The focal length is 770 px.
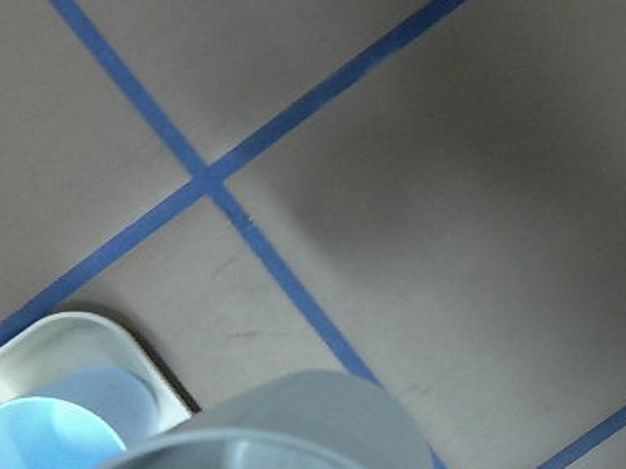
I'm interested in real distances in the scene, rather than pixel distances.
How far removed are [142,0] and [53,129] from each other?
0.254 ft

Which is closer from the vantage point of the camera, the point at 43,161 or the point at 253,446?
the point at 253,446

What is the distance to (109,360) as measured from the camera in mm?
404

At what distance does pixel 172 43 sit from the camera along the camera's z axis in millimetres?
393

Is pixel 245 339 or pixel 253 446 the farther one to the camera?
pixel 245 339

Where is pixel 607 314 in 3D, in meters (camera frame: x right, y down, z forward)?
(0.158, 0.043, 0.399)

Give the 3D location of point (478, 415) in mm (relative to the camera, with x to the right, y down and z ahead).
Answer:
(90, 99, 408)

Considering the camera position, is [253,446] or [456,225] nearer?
[253,446]

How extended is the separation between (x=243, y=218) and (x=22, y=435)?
0.489 ft

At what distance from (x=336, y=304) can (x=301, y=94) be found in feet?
0.358

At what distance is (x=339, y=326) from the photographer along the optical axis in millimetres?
406

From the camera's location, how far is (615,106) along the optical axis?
0.386 meters

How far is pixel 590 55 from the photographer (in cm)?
38.4

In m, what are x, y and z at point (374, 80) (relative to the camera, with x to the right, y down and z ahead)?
(0.031, -0.077, 0.390)

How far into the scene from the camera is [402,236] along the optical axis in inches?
15.70

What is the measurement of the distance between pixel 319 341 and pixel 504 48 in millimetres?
178

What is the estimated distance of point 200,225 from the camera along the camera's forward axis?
1.320ft

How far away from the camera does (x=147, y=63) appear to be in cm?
39.4

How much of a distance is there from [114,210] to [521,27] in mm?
225

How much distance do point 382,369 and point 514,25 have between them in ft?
0.623

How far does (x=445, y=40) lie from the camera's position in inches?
15.21
